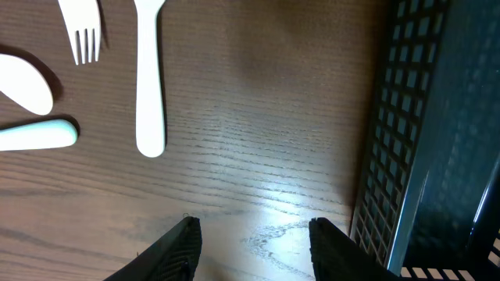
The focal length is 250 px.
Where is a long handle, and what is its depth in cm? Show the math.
Pixel: (150, 123)
Opposite edges: (137, 85), (160, 85)
Apparent size = 160 - 137 = 23 px
Real size ≈ 1.7 cm
Distance = focal length * real size / apparent size = 250 * 1.7 / 23 = 18.5 cm
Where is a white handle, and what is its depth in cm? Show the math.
Pixel: (52, 133)
Opposite edges: (37, 122), (39, 148)
Apparent size = sqrt((39 - 37)^2 + (148 - 122)^2) = 26 px
Real size ≈ 2.1 cm
Distance = focal length * real size / apparent size = 250 * 2.1 / 26 = 20.2 cm
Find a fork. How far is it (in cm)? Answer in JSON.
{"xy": [76, 23], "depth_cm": 17.2}
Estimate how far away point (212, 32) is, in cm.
17.4
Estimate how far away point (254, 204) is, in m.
0.217
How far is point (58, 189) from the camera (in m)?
0.221
